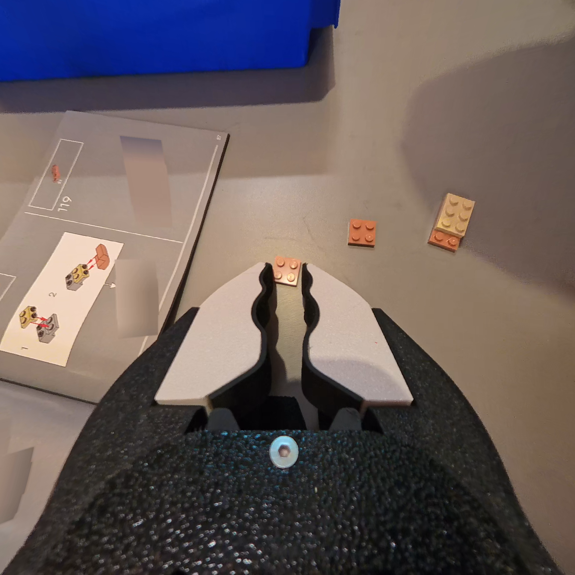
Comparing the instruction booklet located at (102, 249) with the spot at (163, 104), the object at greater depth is the spot at (163, 104).
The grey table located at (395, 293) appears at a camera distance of 14.3 cm.
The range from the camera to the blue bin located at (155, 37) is 16.1 cm.
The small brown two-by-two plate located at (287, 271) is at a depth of 14.7 cm.
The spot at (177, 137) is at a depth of 17.3 cm.
